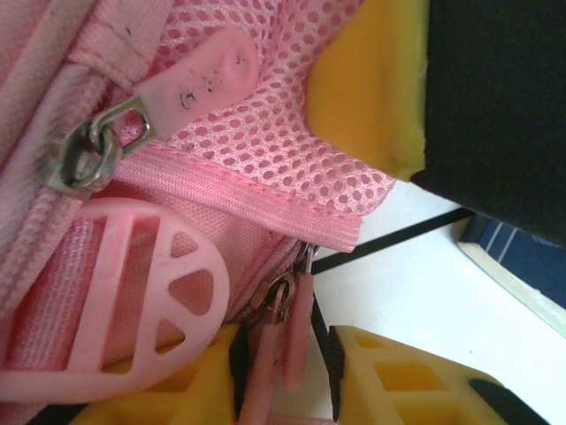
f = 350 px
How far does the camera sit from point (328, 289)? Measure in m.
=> 0.10 meters.
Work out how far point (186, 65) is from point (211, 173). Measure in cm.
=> 2 centimeters.
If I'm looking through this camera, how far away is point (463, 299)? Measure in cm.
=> 11 centimeters.
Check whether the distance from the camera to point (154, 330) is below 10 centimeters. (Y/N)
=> Y.
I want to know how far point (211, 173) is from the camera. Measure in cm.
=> 7 centimeters.
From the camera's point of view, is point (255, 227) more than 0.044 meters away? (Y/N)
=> Y.
